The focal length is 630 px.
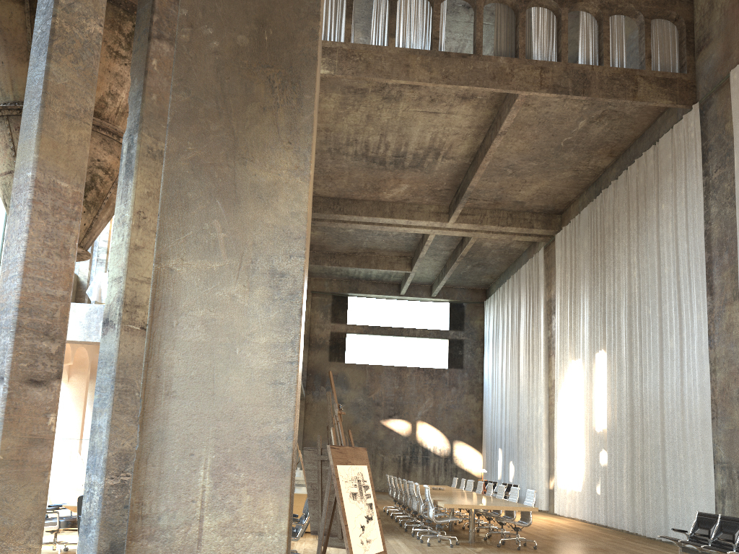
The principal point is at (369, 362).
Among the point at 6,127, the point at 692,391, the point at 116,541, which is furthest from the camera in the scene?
the point at 692,391

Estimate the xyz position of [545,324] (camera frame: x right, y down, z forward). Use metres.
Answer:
(5.76, -1.23, 20.69)

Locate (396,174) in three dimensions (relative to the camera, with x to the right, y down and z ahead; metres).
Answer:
(0.76, -5.29, 17.84)

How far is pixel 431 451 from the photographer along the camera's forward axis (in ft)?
92.5

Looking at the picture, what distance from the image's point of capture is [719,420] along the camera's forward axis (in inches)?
454

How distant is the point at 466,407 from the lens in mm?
28613

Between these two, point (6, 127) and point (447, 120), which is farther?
point (447, 120)

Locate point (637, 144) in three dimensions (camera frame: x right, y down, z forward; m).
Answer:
(6.46, -5.25, 15.27)

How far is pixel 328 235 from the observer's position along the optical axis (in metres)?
23.0

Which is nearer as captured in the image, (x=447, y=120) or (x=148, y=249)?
(x=148, y=249)

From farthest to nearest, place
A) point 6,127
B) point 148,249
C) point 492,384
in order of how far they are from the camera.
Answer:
1. point 492,384
2. point 6,127
3. point 148,249

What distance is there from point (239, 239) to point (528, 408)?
60.2 ft

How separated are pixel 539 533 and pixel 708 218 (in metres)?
7.27

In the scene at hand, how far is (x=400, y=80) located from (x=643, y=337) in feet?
24.9

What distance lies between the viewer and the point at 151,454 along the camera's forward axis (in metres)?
4.39

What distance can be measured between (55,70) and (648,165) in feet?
44.3

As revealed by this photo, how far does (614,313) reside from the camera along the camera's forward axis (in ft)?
51.3

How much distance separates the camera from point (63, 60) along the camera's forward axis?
4.02 metres

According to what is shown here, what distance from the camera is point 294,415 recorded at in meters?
4.51

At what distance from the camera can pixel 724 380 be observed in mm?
11432

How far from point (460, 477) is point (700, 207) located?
59.0 ft

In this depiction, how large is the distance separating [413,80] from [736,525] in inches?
381

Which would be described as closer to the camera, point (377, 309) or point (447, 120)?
point (447, 120)
